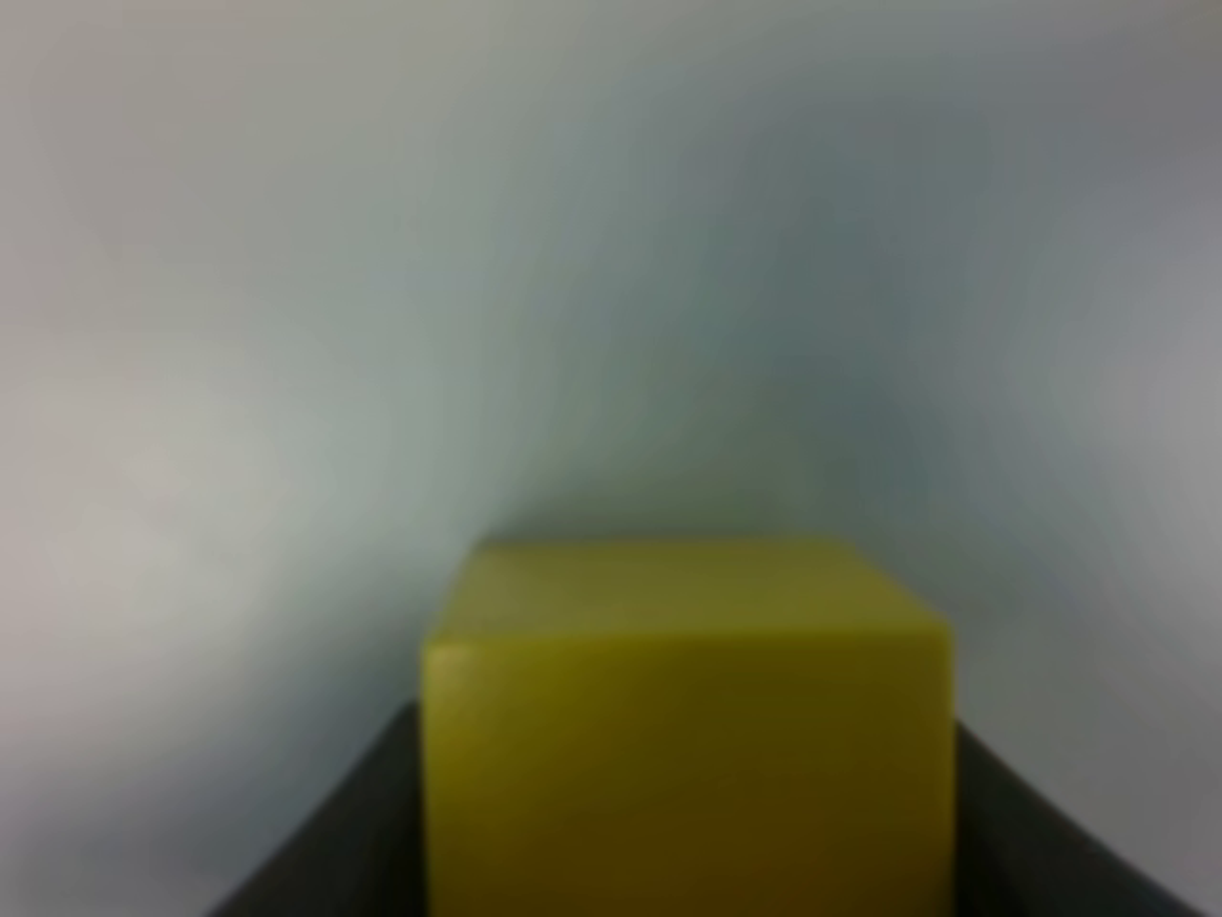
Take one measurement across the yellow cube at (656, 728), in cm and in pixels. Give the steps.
Physical size ≈ 4.6 cm
Edge pixels: (422, 728), (953, 728)
Size in pixels = 953 - 422 = 531 px
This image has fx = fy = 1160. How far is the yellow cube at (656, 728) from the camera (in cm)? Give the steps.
Depth = focal length × physical size / size in pixels = 1160 × 4.6 / 531 = 10.0 cm
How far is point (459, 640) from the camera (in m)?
0.098
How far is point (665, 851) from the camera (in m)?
0.100
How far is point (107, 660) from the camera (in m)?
0.125
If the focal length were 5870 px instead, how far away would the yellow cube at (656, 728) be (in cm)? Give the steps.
Depth = focal length × physical size / size in pixels = 5870 × 4.6 / 531 = 50.9 cm
